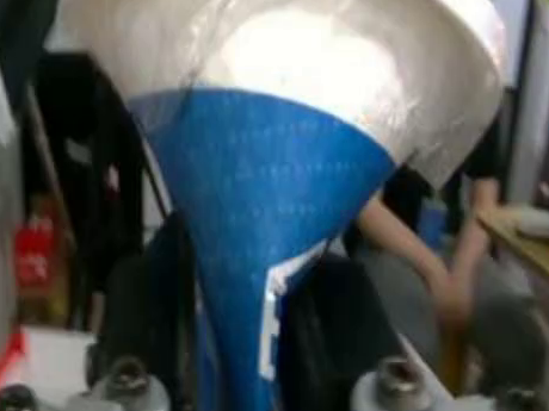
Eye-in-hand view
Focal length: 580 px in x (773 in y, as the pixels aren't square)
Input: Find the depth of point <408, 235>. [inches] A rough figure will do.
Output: 65
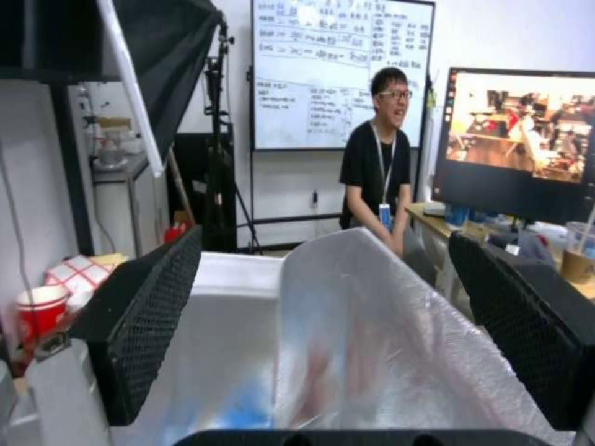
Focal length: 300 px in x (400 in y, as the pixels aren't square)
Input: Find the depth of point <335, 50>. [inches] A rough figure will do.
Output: 88
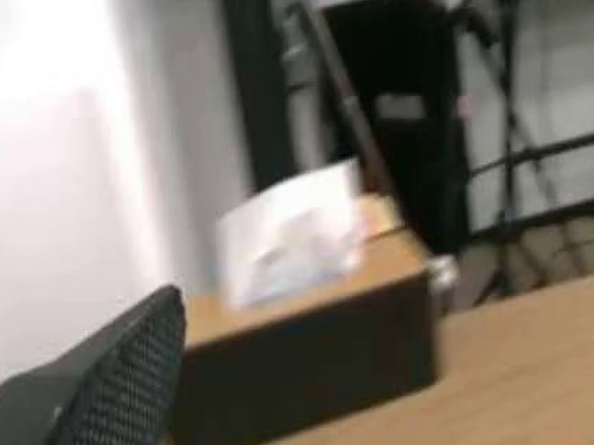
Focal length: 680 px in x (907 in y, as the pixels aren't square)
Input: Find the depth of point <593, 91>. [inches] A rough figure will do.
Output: 99
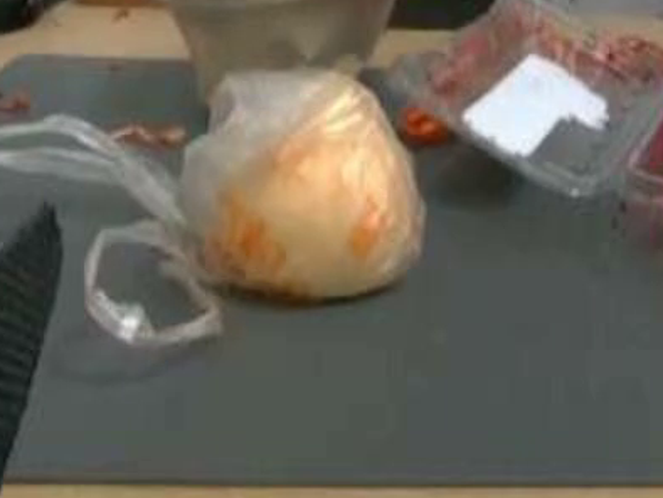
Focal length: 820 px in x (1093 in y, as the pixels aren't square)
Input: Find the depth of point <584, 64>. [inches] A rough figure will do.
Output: 19
